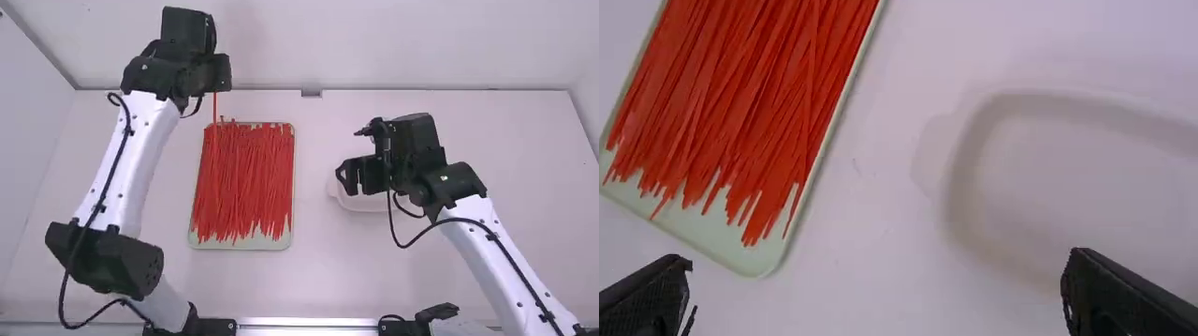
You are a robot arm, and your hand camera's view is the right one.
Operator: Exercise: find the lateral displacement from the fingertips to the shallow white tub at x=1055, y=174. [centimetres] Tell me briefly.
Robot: Roughly 13.4 cm to the right for the shallow white tub at x=1055, y=174.
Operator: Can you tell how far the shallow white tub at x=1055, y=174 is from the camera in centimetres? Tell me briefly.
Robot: That's 29.7 cm.
